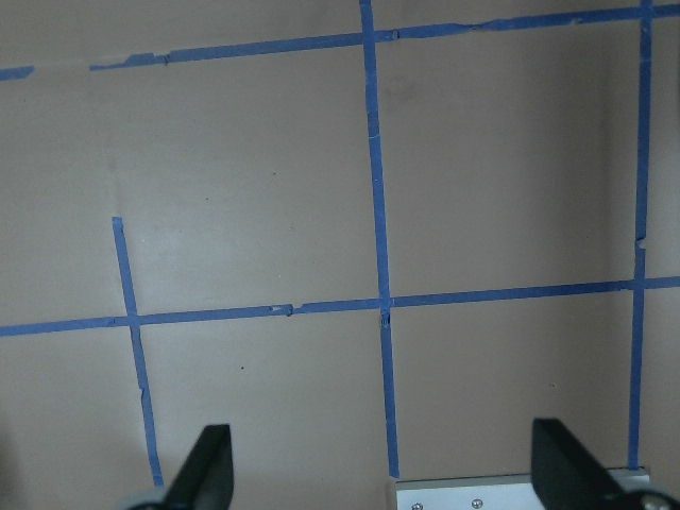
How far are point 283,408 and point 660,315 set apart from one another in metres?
0.376

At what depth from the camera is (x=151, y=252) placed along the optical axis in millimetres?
472

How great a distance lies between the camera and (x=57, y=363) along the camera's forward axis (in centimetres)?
49.7

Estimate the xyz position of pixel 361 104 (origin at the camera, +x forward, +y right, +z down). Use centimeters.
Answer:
(44.1, 1.7, -13.4)

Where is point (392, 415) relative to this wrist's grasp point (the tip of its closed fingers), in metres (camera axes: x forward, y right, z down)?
(0.337, 0.039, 0.104)

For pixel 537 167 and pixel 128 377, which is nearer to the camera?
pixel 537 167

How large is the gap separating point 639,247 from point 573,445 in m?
0.399

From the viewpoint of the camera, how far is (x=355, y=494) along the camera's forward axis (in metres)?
0.515

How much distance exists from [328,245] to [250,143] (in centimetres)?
11.8

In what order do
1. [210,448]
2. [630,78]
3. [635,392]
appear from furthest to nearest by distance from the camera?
[635,392]
[630,78]
[210,448]

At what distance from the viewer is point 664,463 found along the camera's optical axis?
497 mm

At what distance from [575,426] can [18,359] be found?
564 mm

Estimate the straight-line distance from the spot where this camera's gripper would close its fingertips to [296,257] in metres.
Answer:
0.319

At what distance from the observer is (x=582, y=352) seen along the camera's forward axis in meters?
0.478

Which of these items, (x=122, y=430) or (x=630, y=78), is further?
(x=122, y=430)

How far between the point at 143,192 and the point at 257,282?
0.134m

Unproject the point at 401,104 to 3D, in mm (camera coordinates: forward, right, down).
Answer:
(440, 52, -134)

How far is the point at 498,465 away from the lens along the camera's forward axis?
1.654 ft

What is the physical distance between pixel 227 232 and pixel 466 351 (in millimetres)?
257

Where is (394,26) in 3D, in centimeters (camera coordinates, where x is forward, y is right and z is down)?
(42.9, 4.5, -19.9)

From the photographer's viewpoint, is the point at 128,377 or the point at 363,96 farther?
the point at 128,377

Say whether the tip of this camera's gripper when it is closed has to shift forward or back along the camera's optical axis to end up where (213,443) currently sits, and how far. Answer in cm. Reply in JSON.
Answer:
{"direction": "back", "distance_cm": 2.8}

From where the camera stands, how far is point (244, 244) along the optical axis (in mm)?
468

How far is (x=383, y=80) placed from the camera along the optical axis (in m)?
0.437

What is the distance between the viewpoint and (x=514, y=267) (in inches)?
18.28

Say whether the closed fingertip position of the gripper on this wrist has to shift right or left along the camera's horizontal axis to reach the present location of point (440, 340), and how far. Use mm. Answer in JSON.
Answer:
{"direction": "right", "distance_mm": 84}

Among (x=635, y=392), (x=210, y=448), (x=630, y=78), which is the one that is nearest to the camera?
(x=210, y=448)
